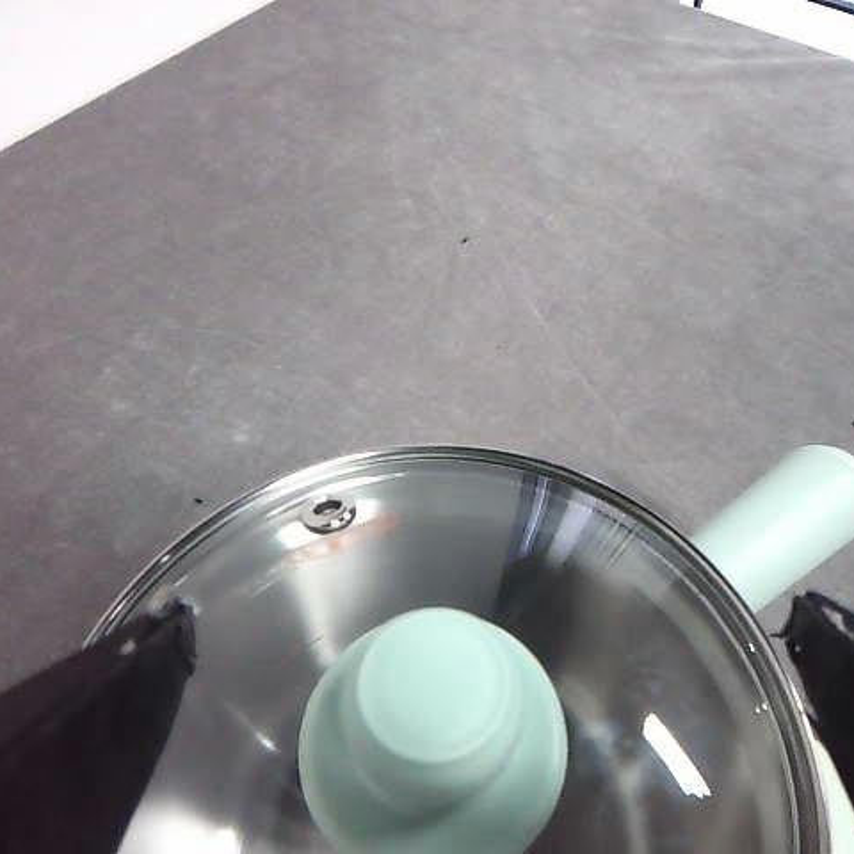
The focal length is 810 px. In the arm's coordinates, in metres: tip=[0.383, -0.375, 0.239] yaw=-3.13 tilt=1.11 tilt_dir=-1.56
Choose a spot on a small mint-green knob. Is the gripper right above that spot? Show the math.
Small mint-green knob: pixel (435, 737)
Where the gripper would land: (500, 676)
Gap right in the picture ≈ -0.011 m
Gap up in the picture ≈ -0.010 m
Picture right, in the arm's axes = (cos(yaw), sin(yaw)) = (cos(-3.13), sin(-3.13)) = (-1.000, -0.012)
Picture up, in the arm's axes = (-sin(yaw), cos(yaw)) = (0.012, -1.000)
Move = gap right · picture right + gap up · picture up = -0.011 · (-1.000, -0.012) + (-0.010) · (0.012, -1.000) = (0.011, 0.010) m
Goal = tip + move = (0.383, -0.375) + (0.011, 0.010) = (0.394, -0.365) m
Distance to move = √(0.011² + 0.010²) = 0.015 m
Lined up (within 0.02 m)? 0.015 < 0.02, so yes
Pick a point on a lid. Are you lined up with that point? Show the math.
Lid: pixel (687, 748)
Where the gripper would land: (500, 676)
Gap right in the picture ≈ 0.043 m
Gap up in the picture ≈ 0.011 m, ignoring height (the point only appears below the landing spot because of the viewpoint)
Picture right, in the arm's axes = (cos(yaw), sin(yaw)) = (cos(-3.13), sin(-3.13)) = (-1.000, -0.012)
Picture up, in the arm's axes = (-sin(yaw), cos(yaw)) = (0.012, -1.000)
Move = gap right · picture right + gap up · picture up = 0.043 · (-1.000, -0.012) + 0.011 · (0.012, -1.000) = (-0.043, -0.012) m
Goal = tip + move = (0.383, -0.375) + (-0.043, -0.012) = (0.340, -0.387) m
Distance to move = √((-0.043)² + (-0.012)²) = 0.045 m
Lined up (within 0.02 m)? 0.045 ≥ 0.02, so no
